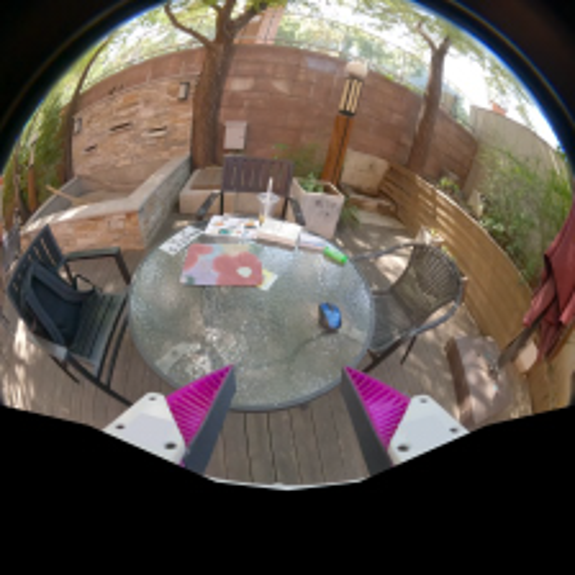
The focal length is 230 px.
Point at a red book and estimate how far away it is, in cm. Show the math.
Position in the image: (227, 263)
Edges: (186, 263), (261, 267)
Size in pixels = √((261 − 186)² + (267 − 263)²) = 75 px
Actual size ≈ 24.4 cm
Depth = focal length × actual size ÷ size in pixels = 230 × 24.4 ÷ 75 = 74.8 cm
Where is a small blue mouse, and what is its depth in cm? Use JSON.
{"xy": [329, 319], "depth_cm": 58.2}
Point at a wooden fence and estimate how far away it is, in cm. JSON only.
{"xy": [476, 245], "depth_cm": 176.4}
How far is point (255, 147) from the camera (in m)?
3.04
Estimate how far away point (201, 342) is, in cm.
49.3
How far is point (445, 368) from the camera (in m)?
1.34
